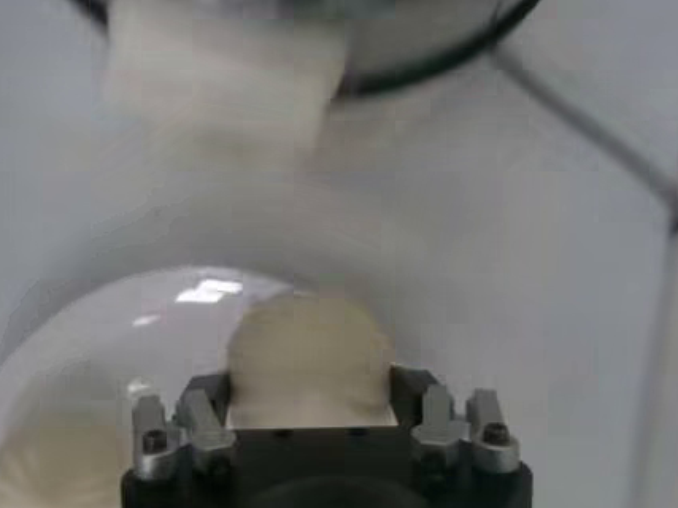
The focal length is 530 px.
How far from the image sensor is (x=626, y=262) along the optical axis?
16.84 inches

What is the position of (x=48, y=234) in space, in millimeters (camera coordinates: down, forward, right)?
(-14, 356, -207)

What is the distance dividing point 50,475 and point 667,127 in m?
0.529

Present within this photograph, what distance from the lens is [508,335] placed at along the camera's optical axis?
1.331 feet

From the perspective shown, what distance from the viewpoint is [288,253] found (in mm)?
384

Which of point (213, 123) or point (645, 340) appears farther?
point (645, 340)

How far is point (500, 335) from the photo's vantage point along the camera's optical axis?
15.94 inches

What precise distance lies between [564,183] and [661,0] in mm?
181

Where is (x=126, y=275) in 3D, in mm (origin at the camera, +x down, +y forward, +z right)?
(15, 363, -153)

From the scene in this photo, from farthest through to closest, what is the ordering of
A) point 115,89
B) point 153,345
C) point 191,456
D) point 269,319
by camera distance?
point 153,345 > point 269,319 > point 115,89 > point 191,456

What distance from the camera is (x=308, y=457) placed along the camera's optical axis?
0.146 metres

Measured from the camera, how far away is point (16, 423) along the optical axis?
32.3 cm

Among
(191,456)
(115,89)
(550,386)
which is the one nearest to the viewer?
(191,456)

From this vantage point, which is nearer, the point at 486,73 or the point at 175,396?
the point at 175,396

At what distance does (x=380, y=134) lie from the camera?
406 millimetres

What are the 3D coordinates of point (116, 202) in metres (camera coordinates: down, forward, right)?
(-0.037, 0.367, -0.161)

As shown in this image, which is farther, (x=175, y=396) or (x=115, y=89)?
(x=175, y=396)

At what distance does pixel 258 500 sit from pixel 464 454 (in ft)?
0.204

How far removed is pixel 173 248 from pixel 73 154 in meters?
0.099

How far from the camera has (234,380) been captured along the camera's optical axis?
23.3 cm

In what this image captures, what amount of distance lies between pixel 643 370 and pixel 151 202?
0.396m

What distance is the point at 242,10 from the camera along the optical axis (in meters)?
0.176
